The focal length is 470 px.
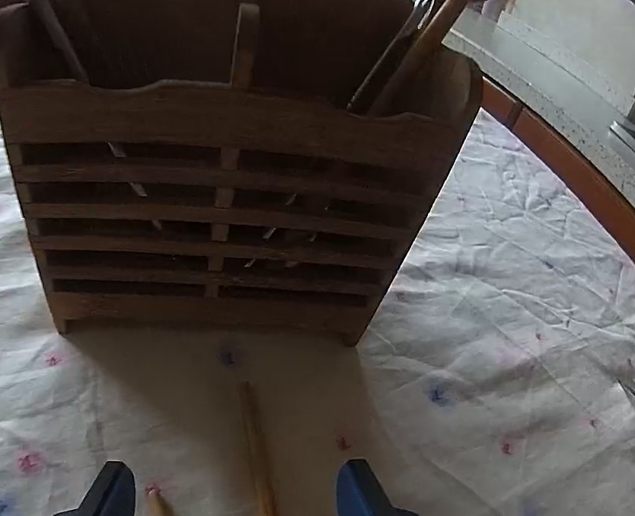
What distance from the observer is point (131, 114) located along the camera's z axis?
12.6cm

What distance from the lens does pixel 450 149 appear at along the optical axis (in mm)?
153

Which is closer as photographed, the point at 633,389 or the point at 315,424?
the point at 315,424

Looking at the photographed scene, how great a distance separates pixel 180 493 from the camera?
148mm

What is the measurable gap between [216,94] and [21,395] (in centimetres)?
13.8

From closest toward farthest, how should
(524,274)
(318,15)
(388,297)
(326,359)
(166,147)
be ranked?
(166,147), (318,15), (326,359), (388,297), (524,274)

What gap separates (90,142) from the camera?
0.128 meters

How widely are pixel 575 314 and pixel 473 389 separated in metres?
0.131

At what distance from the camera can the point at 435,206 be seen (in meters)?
0.333

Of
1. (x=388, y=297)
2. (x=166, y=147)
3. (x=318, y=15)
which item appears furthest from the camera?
(x=388, y=297)

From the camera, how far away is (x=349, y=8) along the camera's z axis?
0.169m

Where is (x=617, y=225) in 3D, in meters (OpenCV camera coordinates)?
(0.346, -0.055, 0.462)

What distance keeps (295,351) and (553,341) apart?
17.0 cm

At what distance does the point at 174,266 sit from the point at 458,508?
154 millimetres

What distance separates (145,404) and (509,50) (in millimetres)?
785

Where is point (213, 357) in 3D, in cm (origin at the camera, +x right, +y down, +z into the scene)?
(-4.4, 4.2, 19.4)

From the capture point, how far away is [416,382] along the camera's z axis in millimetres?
215

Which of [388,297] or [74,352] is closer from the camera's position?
[74,352]

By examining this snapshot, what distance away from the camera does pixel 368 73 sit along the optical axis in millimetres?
183

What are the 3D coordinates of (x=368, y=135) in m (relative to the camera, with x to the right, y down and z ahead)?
(0.017, -0.039, 0.145)

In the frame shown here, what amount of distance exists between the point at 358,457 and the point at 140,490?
0.288 ft

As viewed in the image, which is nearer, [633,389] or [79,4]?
[79,4]

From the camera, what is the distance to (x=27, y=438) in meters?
0.143
